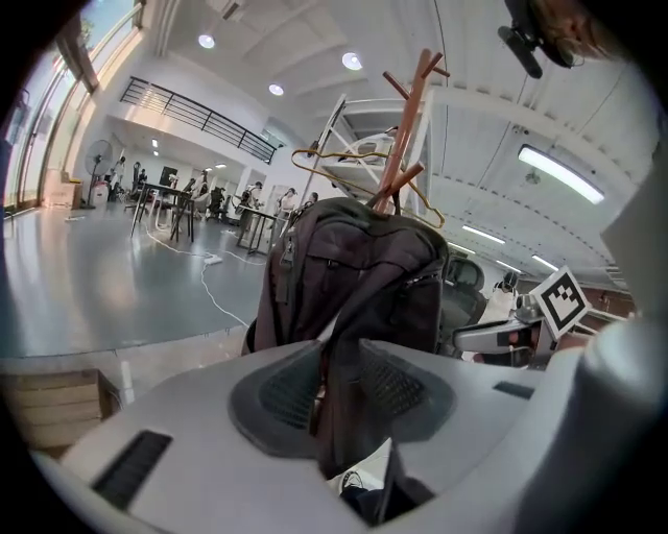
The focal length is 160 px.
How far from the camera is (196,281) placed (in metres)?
1.118

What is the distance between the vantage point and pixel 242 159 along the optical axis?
4425mm

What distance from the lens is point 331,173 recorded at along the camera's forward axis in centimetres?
98.0

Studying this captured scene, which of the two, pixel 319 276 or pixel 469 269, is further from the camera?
pixel 469 269

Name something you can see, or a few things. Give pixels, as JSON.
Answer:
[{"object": "backpack", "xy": [354, 283]}]

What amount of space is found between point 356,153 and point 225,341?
1.352 meters

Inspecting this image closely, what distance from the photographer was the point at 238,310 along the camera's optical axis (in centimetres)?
104.8

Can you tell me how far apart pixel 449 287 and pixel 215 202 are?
19.309 feet

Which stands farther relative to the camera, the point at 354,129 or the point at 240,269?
the point at 240,269

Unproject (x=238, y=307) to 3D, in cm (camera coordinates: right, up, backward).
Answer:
(-75.4, -32.2, -107.8)

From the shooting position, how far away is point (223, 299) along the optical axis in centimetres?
107.6

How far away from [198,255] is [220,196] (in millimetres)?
3768

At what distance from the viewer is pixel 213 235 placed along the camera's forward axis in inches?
103.15

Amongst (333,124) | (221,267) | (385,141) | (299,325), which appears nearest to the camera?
(299,325)

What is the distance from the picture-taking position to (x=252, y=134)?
4.249 metres

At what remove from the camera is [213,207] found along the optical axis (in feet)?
13.194

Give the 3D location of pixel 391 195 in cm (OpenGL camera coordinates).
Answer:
(10.8, 13.7, -28.4)

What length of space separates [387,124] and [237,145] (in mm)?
5967
